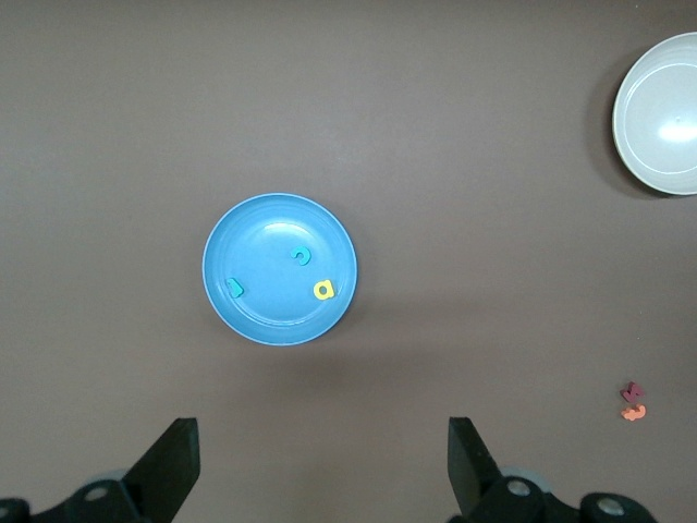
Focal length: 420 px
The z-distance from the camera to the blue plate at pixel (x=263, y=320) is 22.3 inches.
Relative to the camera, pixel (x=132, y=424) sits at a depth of 23.3 inches.
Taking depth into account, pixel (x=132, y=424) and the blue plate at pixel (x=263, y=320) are 9.6 inches apart.
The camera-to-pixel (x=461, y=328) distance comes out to 22.8 inches.
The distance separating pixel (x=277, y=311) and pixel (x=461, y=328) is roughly 9.9 inches.
